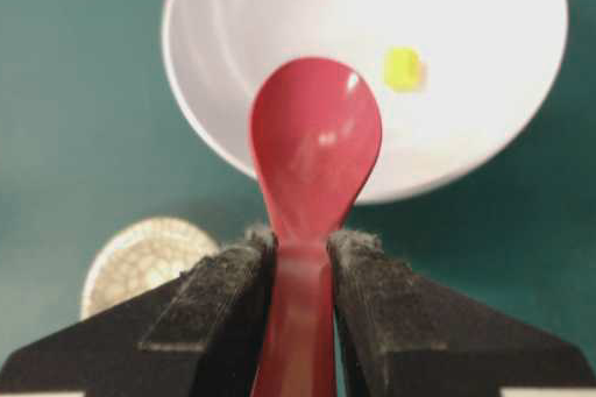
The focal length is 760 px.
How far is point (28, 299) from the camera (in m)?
0.350
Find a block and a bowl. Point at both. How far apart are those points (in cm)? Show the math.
Block: pixel (403, 69), depth: about 34.0 cm
Bowl: pixel (470, 2), depth: about 33.7 cm
Difference in the image plane: about 4.2 cm
Depth difference = 34.0 - 33.7 = 0.3 cm
Distance = sqrt(difference in the image plane^2 + depth difference^2) = sqrt(4.2^2 + 0.3^2) = 4.2 cm
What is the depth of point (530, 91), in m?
0.286
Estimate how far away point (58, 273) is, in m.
0.353
